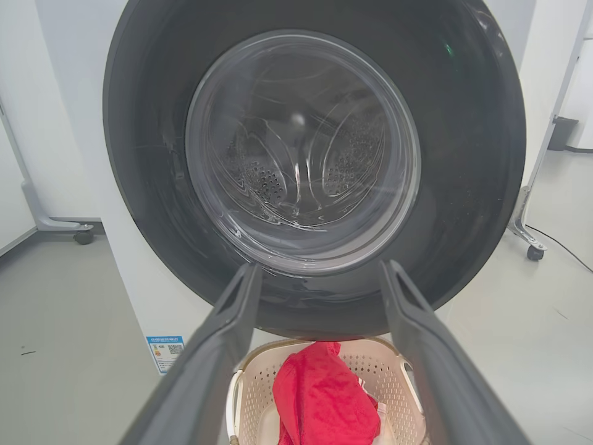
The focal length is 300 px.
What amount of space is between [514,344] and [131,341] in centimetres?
98.0

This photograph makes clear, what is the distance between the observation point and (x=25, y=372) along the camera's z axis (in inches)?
20.91

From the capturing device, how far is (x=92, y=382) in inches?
21.14

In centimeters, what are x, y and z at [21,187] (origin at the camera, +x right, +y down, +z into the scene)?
(-87.6, -11.2, 98.4)

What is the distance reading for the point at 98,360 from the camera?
1.889ft

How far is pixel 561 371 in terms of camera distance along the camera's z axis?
2.371 feet

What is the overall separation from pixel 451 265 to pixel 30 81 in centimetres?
114.4

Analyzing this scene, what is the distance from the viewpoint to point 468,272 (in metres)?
0.33

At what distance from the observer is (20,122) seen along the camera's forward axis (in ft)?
3.00

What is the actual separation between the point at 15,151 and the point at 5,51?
0.927 feet

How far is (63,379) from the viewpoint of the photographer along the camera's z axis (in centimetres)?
53.4

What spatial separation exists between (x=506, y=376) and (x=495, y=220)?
2.078 ft

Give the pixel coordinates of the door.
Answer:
(462, 154)

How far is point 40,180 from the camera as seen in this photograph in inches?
39.49

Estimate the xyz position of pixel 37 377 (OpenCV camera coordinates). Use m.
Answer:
(-0.459, 0.275, 0.527)
